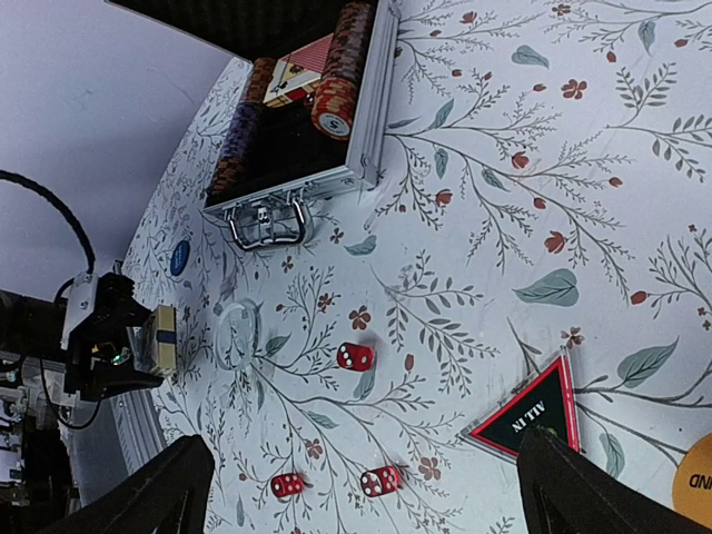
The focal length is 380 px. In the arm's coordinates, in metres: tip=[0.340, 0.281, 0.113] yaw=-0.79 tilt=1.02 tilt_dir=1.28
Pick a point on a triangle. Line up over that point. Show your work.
Triangle: pixel (545, 403)
Going straight down, the gripper lands at: (490, 432)
Offset right in the picture ~ 0.030 m
Offset up in the picture ~ 0.011 m
Picture right, in the arm's axes = (cos(yaw), sin(yaw)) = (cos(-0.79), sin(-0.79)) = (0.704, -0.710)
Picture up, in the arm's axes = (-sin(yaw), cos(yaw)) = (0.710, 0.704)
Move = offset right * picture right + offset up * picture up = 0.030 * (0.704, -0.710) + 0.011 * (0.710, 0.704) = (0.029, -0.014) m
Target = tip + move = (0.340, 0.281) + (0.029, -0.014) = (0.369, 0.267) m
Distance to move = sqrt(0.029**2 + (-0.014)**2) = 0.032 m
Lined up before the move (within 0.02 m)? 0.032 >= 0.02, so no
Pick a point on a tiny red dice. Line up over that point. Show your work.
Tiny red dice: pixel (354, 356)
Going straight down, the gripper lands at: (490, 432)
Offset right in the picture ~ -0.076 m
Offset up in the picture ~ 0.048 m
Picture right, in the arm's axes = (cos(yaw), sin(yaw)) = (cos(-0.79), sin(-0.79)) = (0.704, -0.710)
Picture up, in the arm's axes = (-sin(yaw), cos(yaw)) = (0.710, 0.704)
Move = offset right * picture right + offset up * picture up = -0.076 * (0.704, -0.710) + 0.048 * (0.710, 0.704) = (-0.019, 0.088) m
Target = tip + move = (0.340, 0.281) + (-0.019, 0.088) = (0.321, 0.369) m
Distance to move = sqrt((-0.019)**2 + 0.088**2) = 0.090 m
Lined up before the move (within 0.02 m)? 0.090 >= 0.02, so no
